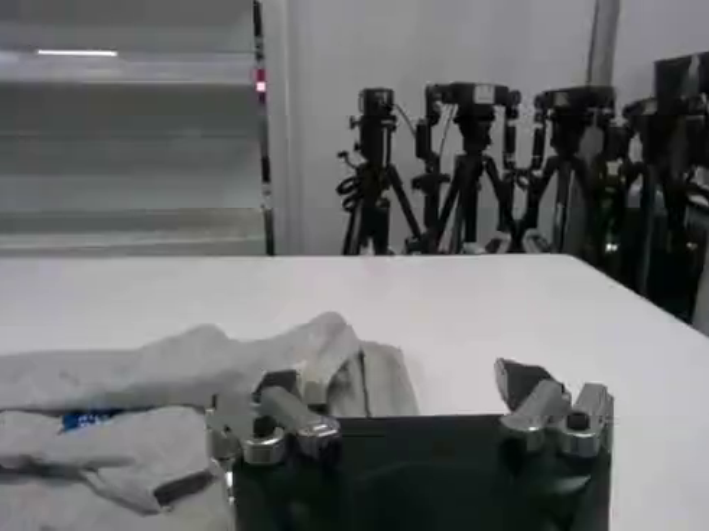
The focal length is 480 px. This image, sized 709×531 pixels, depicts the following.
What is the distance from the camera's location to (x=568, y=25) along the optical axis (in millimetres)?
1583

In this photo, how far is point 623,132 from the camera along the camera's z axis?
46.07 inches

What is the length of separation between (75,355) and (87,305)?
0.157m

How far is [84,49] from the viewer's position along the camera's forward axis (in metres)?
1.339

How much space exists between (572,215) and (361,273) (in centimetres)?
86.8

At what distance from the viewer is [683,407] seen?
1.020 ft

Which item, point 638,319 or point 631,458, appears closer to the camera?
point 631,458

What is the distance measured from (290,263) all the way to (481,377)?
1.240 ft

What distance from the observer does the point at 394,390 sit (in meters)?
0.340

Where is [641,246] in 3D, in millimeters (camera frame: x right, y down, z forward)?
(789, -54, 1248)

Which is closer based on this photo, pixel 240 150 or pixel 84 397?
pixel 84 397

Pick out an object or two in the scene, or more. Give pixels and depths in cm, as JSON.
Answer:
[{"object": "shirt", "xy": [114, 383], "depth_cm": 35.4}]

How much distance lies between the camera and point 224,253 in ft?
3.514

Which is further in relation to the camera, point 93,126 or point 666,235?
point 93,126

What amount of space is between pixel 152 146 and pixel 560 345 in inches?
50.56

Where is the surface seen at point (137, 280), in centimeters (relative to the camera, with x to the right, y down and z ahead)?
(-27.1, 1.9, 62.3)

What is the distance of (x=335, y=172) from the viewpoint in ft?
5.302

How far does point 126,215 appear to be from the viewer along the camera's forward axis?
1.360m
